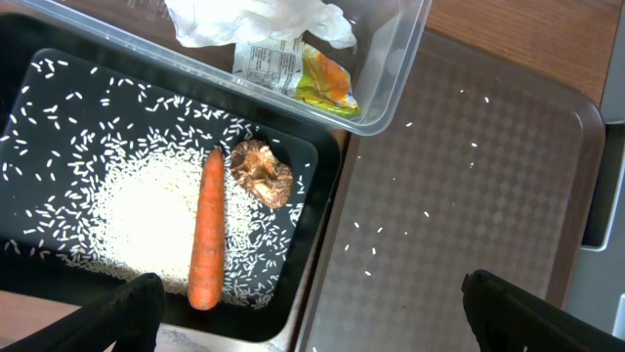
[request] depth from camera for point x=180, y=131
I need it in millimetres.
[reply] Somewhere near 275 millimetres.
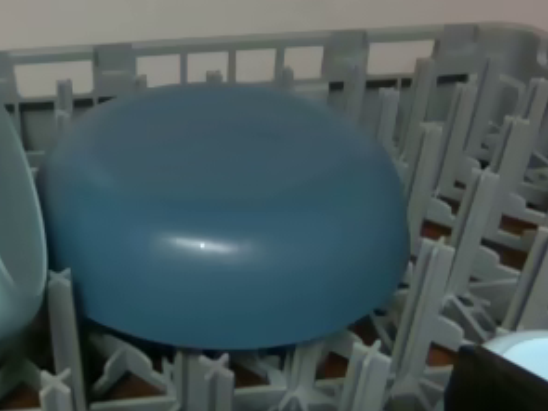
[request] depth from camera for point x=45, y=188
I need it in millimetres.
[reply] Somewhere near 272 millimetres.
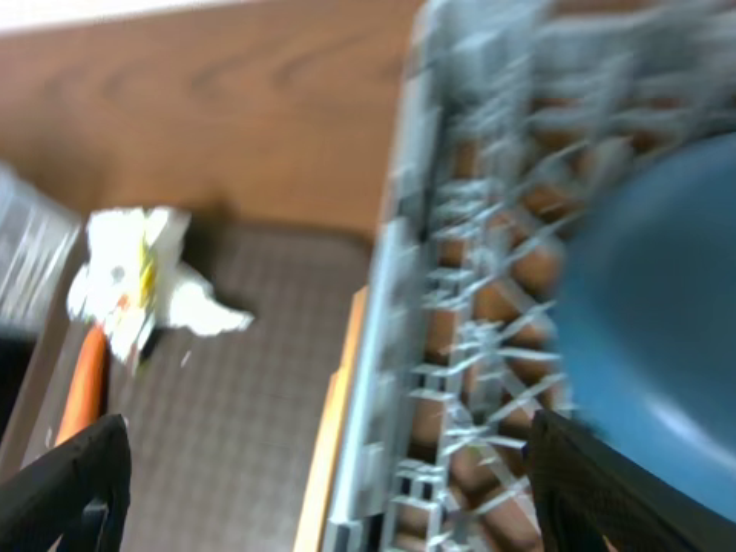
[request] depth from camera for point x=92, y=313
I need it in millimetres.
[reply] Somewhere near 409 millimetres.
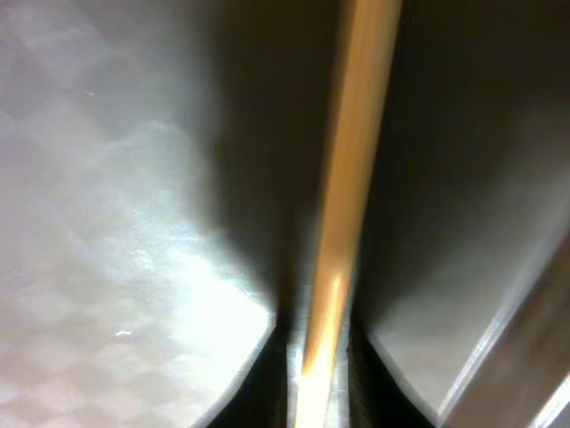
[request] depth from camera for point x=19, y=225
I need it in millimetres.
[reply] Somewhere near 87 millimetres.
